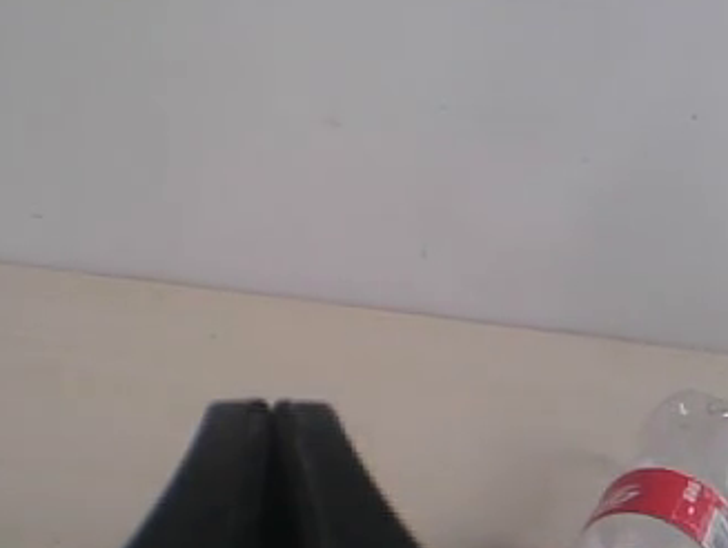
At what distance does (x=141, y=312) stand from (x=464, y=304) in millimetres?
213

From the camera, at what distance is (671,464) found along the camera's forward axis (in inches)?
18.79

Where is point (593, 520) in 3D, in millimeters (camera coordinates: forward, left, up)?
(451, -89, -96)

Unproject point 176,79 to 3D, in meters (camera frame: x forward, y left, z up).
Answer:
(0.626, 0.109, 0.113)

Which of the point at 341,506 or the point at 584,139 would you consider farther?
the point at 584,139

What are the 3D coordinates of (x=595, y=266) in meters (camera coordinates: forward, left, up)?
(0.730, -0.149, 0.006)

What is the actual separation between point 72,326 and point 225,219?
0.384 feet

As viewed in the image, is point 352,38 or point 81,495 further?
point 352,38

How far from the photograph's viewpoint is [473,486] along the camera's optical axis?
0.564 m

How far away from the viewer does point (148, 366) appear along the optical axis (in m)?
0.604

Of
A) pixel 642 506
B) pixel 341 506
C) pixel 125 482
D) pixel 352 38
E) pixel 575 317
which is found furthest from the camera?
pixel 575 317

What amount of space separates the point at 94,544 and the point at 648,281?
423 millimetres

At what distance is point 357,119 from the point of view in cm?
65.4

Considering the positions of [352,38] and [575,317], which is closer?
[352,38]

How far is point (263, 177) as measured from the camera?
2.189 feet

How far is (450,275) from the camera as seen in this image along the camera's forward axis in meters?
0.721

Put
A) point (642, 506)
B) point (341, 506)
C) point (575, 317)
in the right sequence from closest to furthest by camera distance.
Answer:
point (341, 506) → point (642, 506) → point (575, 317)

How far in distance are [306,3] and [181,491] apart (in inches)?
21.47

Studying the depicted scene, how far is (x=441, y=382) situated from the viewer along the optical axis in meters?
0.660

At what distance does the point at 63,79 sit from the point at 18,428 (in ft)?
0.684

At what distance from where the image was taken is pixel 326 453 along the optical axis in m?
0.104

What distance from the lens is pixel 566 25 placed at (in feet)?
2.101

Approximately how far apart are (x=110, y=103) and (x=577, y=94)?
27.9 centimetres
